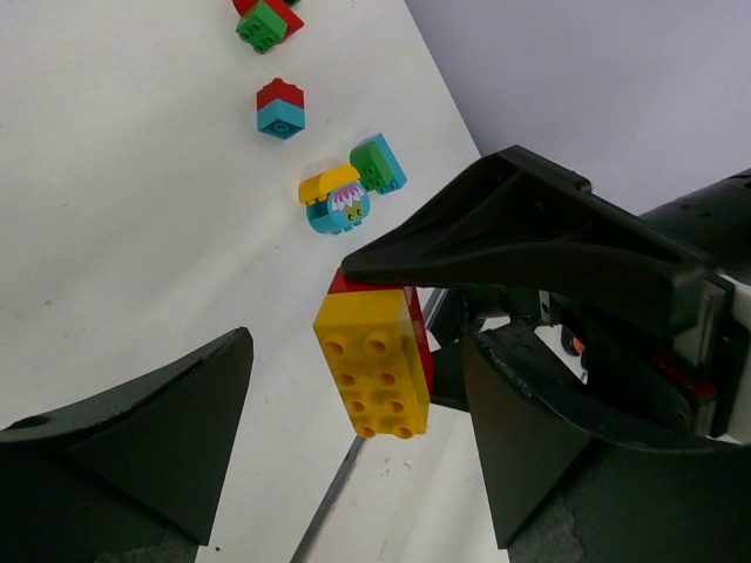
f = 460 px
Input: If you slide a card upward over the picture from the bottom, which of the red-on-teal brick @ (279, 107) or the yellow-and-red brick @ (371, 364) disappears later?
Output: the red-on-teal brick
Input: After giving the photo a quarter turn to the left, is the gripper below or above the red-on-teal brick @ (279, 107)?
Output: above
